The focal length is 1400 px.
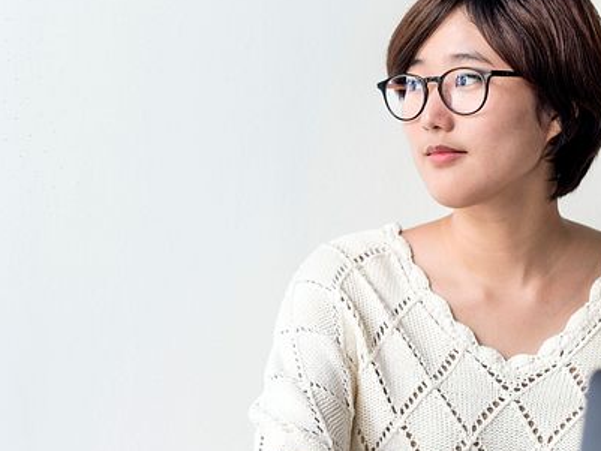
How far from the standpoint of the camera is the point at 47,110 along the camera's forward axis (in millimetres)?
2266

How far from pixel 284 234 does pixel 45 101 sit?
0.46 meters

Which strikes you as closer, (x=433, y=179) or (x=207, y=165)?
(x=433, y=179)

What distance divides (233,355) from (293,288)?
51cm

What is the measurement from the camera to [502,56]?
1.84m

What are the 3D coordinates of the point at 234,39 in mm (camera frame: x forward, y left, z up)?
(2336, 110, 309)

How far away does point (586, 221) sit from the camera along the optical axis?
245cm

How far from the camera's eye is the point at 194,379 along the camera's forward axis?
235 cm

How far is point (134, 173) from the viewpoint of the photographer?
231 cm

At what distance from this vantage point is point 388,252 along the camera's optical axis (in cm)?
192

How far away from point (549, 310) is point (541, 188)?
176 millimetres

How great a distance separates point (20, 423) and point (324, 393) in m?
0.72

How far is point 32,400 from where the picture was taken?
7.50ft

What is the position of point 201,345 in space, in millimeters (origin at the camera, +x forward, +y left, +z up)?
(2355, 166, -202)

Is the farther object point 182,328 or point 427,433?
point 182,328

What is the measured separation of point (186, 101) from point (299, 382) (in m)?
0.72

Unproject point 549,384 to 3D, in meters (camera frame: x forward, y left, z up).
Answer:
(1.83, -0.32, -0.21)

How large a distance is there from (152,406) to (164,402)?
21mm

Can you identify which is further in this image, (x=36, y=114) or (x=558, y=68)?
(x=36, y=114)

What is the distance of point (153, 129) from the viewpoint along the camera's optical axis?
7.60ft

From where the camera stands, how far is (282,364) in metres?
1.80
